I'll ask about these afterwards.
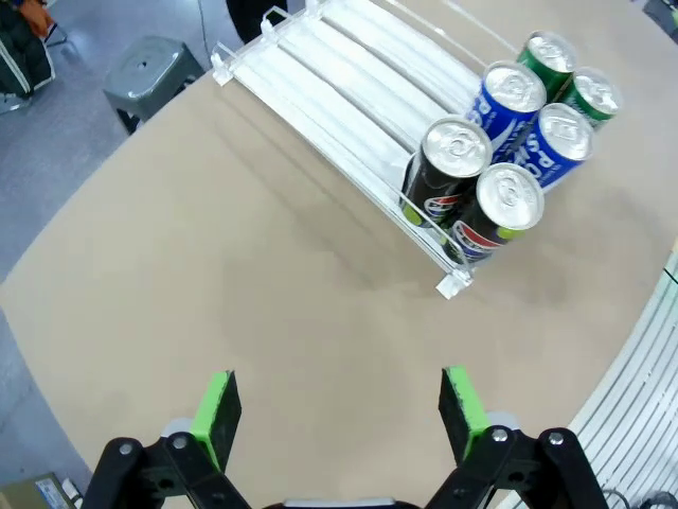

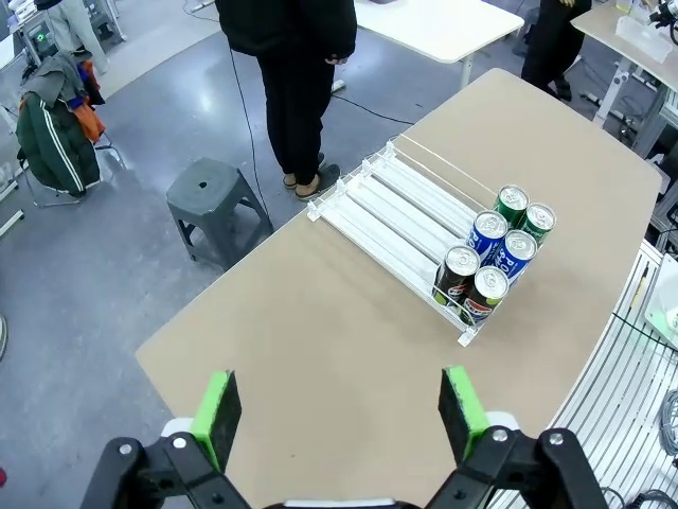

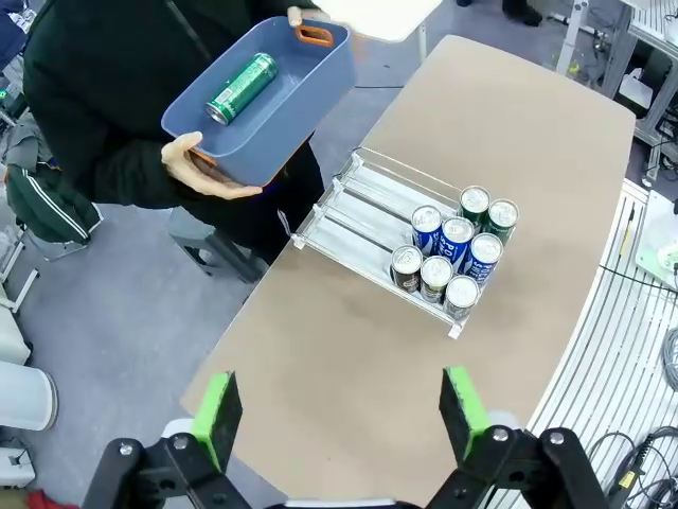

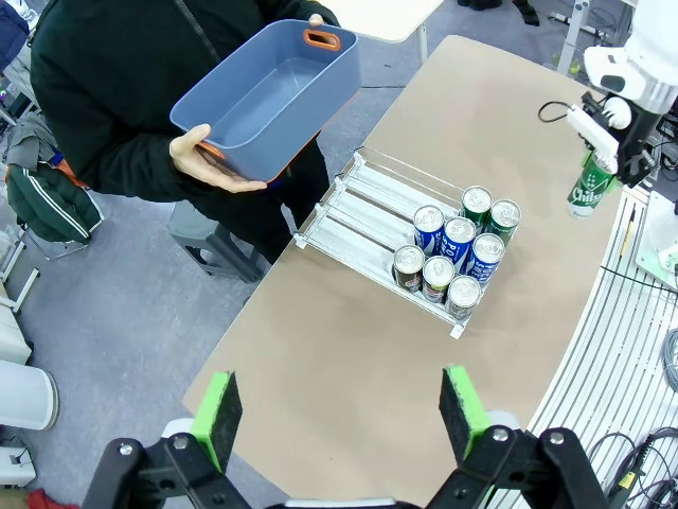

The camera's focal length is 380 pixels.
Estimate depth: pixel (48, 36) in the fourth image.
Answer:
Roughly 15.2 inches from the viewpoint.
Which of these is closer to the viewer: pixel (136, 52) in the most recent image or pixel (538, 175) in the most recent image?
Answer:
Should be pixel (136, 52) in the most recent image.
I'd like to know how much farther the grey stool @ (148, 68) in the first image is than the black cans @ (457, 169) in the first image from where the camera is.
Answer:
The grey stool @ (148, 68) in the first image is farther by 28.8 inches.
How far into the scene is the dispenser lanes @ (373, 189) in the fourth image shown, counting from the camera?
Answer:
The dispenser lanes @ (373, 189) in the fourth image shown sits about 31.6 inches away.
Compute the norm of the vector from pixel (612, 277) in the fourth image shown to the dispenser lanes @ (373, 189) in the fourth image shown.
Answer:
~24.5 inches
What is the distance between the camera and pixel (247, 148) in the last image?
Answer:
I'd say 18.4 inches.
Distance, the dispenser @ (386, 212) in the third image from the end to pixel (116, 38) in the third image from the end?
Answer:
Just about 159.9 inches.
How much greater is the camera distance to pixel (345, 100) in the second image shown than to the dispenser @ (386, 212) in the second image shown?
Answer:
Estimated 60.8 inches.
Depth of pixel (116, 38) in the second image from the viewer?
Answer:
The camera is 120.5 inches from pixel (116, 38) in the second image.
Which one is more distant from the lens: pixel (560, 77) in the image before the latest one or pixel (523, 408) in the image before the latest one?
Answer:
I think pixel (560, 77) in the image before the latest one.
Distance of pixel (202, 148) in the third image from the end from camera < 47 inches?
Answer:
no
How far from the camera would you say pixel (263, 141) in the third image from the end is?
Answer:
81.9 inches, roughly.
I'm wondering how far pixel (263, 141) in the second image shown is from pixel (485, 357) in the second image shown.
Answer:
Close to 72.6 inches.
